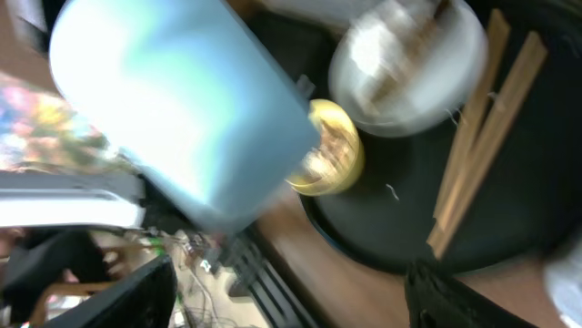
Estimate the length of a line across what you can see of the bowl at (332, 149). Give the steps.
Real size ≈ 11.8 cm
Edge pixels: (318, 195), (344, 110)
Size in the image = √((344 - 318)² + (195 - 110)²) = 89 px
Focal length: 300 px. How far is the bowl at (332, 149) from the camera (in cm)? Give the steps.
Depth = focal length × real size / size in the image = 300 × 11.8 / 89 = 39.8 cm
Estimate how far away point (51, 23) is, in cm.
15.5
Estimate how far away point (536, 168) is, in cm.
27.7
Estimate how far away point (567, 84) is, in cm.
27.9
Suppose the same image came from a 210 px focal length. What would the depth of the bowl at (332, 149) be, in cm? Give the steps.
Depth = focal length × real size / size in the image = 210 × 11.8 / 89 = 27.8 cm
